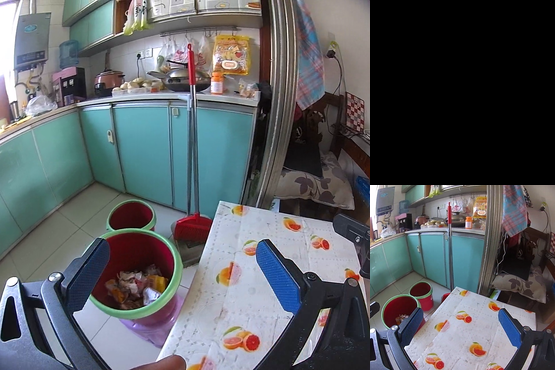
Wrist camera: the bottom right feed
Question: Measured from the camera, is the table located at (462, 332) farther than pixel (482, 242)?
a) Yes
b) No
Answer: b

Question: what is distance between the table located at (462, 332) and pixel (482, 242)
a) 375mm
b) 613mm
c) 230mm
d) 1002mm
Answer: b

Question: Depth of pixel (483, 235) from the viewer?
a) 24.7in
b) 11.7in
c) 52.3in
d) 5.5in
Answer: a

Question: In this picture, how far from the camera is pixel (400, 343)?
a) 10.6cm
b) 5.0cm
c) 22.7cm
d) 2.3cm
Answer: b

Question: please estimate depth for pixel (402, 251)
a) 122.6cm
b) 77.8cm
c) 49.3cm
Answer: a

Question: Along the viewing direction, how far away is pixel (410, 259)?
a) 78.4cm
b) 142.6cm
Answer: b

